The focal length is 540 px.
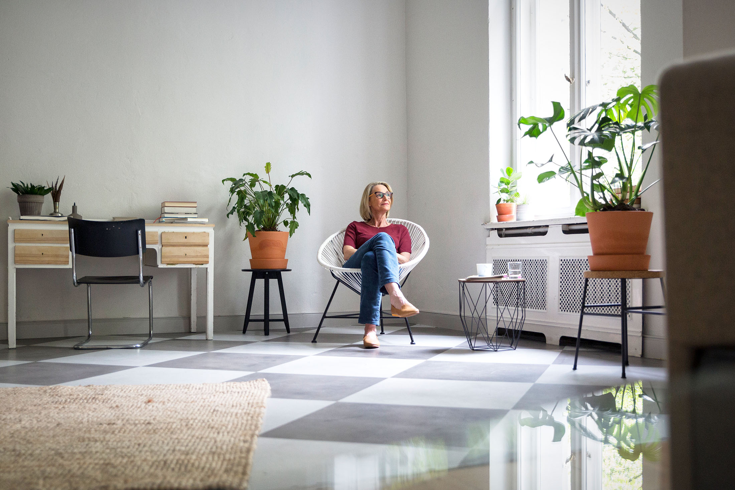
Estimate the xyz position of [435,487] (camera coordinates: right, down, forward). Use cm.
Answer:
(13, 47, 106)

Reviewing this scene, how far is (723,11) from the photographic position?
2236 millimetres

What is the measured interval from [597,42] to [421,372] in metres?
2.26

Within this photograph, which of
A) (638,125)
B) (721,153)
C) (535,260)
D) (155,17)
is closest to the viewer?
(721,153)

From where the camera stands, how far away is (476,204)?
3766 millimetres

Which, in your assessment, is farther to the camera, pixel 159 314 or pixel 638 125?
pixel 159 314

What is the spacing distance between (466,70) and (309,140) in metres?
1.30

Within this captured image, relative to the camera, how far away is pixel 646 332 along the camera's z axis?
2.63 m

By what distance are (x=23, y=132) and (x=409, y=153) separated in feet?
9.21

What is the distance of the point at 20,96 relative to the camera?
3.61 metres

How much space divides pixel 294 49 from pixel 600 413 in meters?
3.58

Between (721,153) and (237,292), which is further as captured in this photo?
(237,292)

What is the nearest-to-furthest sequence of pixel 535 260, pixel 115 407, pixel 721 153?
pixel 721 153, pixel 115 407, pixel 535 260

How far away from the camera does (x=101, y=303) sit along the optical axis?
3727 millimetres

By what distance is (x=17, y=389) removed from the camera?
1922mm

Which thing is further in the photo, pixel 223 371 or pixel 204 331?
pixel 204 331

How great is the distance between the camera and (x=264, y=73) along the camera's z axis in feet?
13.7

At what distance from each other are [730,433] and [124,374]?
229 centimetres

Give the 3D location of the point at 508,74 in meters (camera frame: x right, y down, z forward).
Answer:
(0.98, -1.18, 3.77)

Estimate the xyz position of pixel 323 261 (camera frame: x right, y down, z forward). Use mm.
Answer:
(-280, 104, 3461)

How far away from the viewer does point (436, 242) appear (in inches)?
165

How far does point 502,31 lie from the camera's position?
3.76 metres

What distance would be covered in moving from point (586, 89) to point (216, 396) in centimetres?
271
